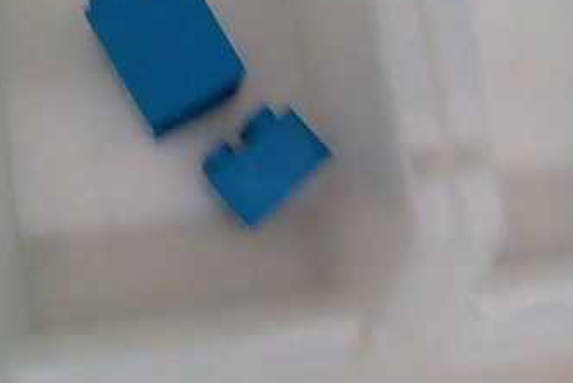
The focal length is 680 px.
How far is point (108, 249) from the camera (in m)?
0.215
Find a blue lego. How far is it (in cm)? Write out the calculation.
Position in the image: (179, 67)
Edge pixels: (117, 70), (213, 15)
Apparent size = sqrt((213 - 117)^2 + (70 - 15)^2) = 111 px
Actual size ≈ 3.1 cm
Depth = focal length * actual size / apparent size = 680 * 3.1 / 111 = 19.0 cm
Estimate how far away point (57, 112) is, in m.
0.216
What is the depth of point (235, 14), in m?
0.223
